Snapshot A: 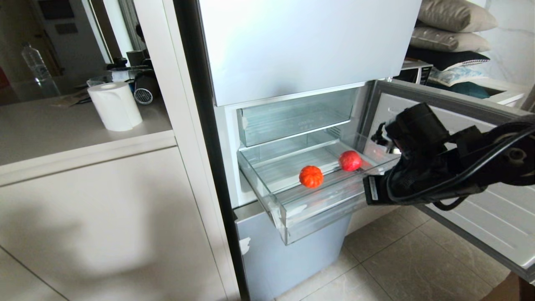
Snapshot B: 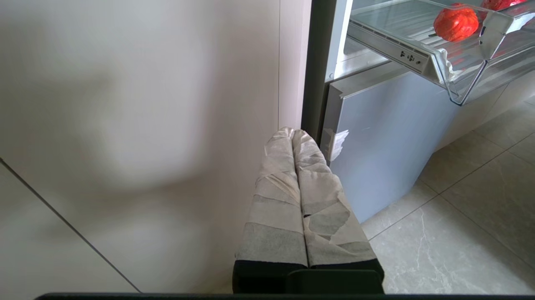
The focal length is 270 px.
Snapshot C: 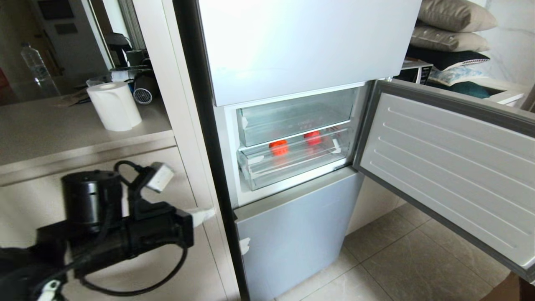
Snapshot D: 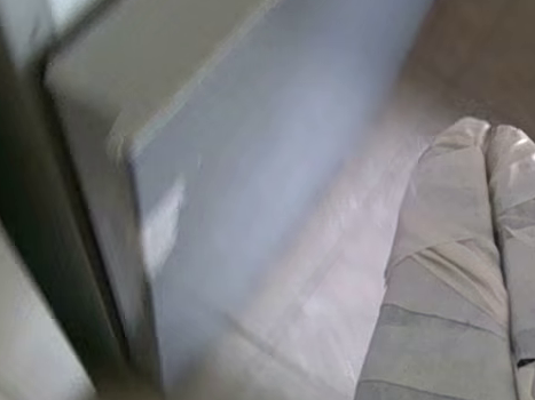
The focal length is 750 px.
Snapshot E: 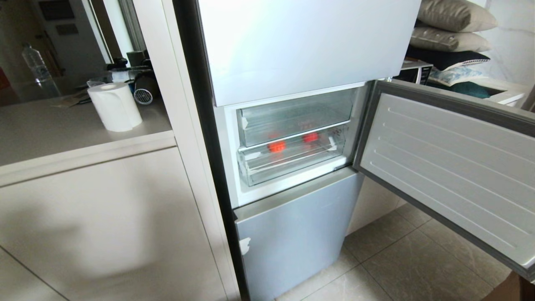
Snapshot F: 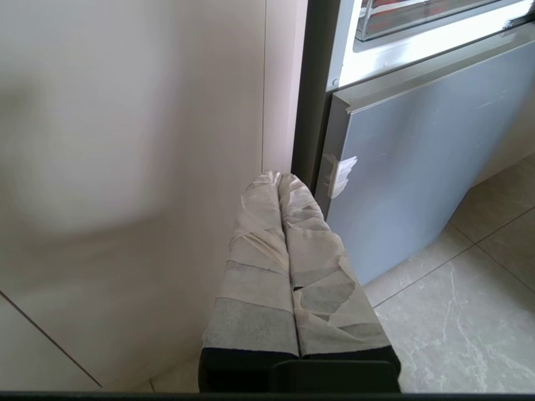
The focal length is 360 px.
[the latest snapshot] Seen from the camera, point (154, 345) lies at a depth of 81.5 cm.
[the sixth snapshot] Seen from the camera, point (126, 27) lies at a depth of 35.5 cm.
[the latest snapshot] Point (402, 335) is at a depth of 113.2 cm.
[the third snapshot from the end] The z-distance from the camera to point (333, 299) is 116.8 cm.
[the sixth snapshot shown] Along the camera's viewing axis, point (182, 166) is 51.6 cm out.
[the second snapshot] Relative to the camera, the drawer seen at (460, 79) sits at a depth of 45.0 cm.
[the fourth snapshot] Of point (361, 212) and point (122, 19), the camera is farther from point (361, 212).
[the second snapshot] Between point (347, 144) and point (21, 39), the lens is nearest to point (21, 39).
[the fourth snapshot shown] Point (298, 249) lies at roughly 118.6 cm from the camera.
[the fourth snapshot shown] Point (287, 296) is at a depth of 116.4 cm.
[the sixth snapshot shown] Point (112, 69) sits 37.0 cm from the camera.
